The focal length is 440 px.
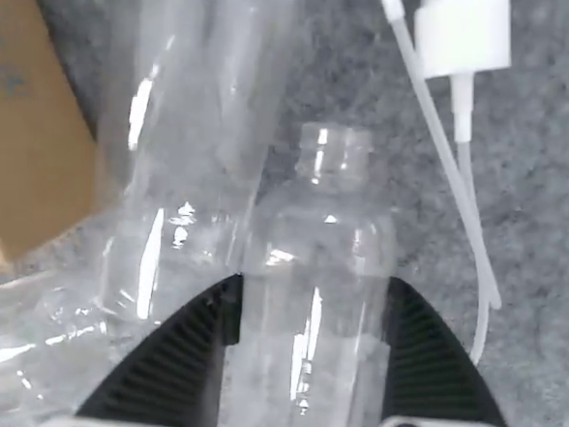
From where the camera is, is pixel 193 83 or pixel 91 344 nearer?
pixel 193 83

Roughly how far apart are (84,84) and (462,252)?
12.8 cm

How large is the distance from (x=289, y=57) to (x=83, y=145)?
0.07 metres

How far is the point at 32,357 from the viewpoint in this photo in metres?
0.17

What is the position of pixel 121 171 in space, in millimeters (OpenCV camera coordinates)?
(-52, -13, 141)

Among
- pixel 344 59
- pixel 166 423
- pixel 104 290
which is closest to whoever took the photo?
pixel 166 423

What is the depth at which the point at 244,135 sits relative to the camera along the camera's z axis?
0.13m

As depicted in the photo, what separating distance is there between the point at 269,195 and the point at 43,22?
0.267 feet

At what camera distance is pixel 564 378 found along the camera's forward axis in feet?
0.49

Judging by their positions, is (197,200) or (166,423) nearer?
(166,423)

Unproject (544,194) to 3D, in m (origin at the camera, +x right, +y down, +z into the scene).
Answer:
(0.079, -0.006, 0.131)

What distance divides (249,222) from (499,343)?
3.77 inches

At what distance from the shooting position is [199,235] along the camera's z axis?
146 mm

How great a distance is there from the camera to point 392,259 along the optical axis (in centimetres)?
13.9

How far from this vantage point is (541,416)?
0.513ft

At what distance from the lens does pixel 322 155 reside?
0.13 metres

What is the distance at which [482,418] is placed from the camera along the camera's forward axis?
7.9 cm

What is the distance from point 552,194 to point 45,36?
0.16 meters

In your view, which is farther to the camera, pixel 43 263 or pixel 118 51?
pixel 43 263

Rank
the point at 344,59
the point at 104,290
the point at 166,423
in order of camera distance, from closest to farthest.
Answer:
the point at 166,423 → the point at 344,59 → the point at 104,290

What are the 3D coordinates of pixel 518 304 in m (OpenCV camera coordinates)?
(0.078, 0.030, 0.143)

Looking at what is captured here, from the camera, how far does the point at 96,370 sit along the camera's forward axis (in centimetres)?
16.9
